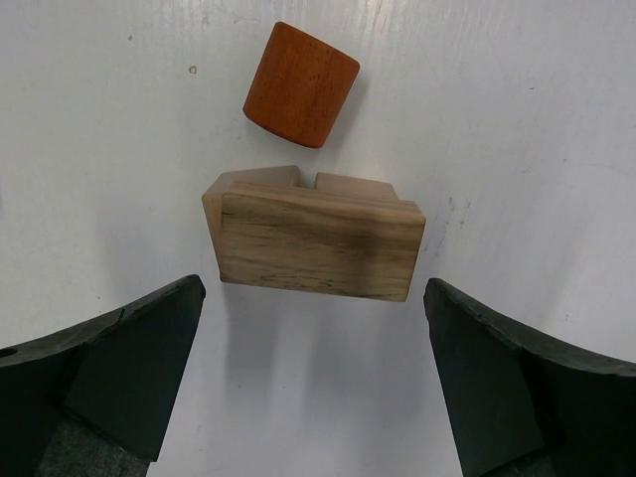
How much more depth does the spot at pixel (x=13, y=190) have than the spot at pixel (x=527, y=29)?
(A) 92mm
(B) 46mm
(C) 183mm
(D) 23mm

D

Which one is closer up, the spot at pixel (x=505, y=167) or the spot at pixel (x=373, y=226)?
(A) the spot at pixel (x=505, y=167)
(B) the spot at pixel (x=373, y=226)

B

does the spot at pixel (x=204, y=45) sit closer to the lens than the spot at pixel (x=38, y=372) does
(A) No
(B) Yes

A

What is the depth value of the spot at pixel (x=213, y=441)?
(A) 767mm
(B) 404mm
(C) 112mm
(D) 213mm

D

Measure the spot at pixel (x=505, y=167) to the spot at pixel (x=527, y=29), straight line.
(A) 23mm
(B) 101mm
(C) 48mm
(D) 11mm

C

